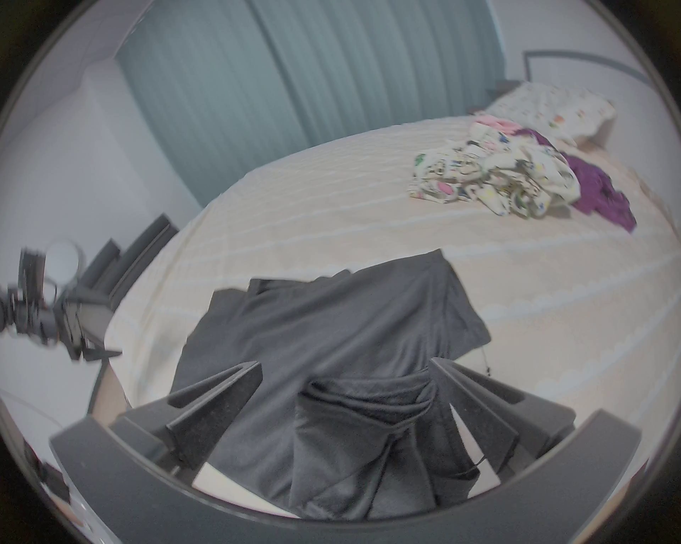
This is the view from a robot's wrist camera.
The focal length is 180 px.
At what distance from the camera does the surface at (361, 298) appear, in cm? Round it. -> 18 cm
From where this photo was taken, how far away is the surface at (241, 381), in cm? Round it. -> 7 cm
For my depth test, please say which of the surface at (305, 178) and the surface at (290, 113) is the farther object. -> the surface at (290, 113)
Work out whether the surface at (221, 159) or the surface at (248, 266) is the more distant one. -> the surface at (221, 159)
